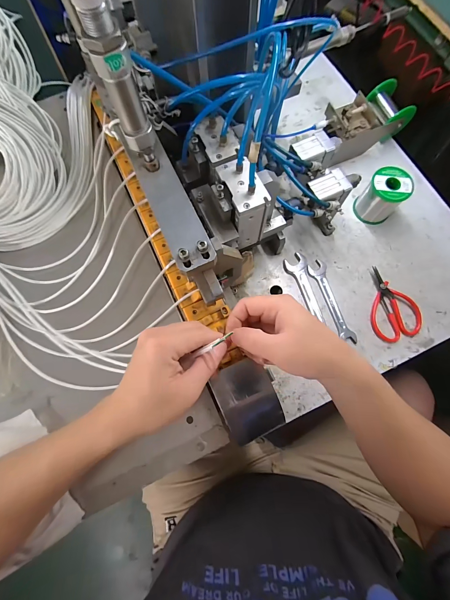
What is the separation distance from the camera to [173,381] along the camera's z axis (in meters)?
0.215

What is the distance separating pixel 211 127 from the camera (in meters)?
0.331

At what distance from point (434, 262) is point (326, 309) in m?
0.225

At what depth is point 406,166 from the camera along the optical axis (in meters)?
0.547

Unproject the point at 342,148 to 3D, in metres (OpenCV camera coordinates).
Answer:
(0.249, -0.321, 0.546)

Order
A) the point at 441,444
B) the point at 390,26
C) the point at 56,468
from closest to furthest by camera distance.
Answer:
the point at 56,468, the point at 441,444, the point at 390,26

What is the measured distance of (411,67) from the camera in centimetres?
130.3

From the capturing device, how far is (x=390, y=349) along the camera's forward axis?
0.436 metres

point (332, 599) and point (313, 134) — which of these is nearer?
point (332, 599)

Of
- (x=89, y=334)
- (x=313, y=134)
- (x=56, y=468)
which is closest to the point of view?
(x=56, y=468)

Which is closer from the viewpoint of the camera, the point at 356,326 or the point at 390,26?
the point at 356,326

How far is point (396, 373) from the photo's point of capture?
62.0 centimetres

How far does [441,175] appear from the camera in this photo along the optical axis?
123.9 centimetres

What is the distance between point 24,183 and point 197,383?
0.361 m

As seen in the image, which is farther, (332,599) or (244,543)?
(244,543)

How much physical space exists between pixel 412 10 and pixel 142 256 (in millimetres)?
694

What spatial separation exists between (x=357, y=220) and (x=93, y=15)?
479 millimetres

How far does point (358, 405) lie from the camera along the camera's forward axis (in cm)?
24.2

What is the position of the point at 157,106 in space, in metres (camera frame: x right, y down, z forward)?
(-0.075, -0.216, 0.291)

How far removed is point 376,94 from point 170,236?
0.560 metres

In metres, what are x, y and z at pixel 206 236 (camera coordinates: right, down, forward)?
(-0.019, -0.064, 0.263)

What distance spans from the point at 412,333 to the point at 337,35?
1.774 feet

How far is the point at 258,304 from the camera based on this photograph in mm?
246
